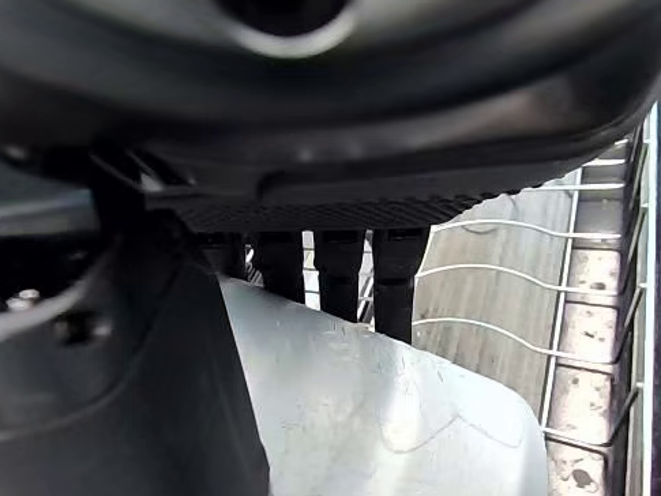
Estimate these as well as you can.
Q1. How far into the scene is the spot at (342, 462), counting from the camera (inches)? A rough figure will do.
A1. 4 in

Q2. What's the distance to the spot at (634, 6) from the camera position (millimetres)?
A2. 52 mm

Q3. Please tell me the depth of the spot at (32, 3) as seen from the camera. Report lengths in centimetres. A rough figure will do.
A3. 5 cm

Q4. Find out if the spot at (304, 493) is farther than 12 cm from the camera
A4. no

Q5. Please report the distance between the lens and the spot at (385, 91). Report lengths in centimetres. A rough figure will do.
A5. 6 cm

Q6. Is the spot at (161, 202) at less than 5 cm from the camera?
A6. no

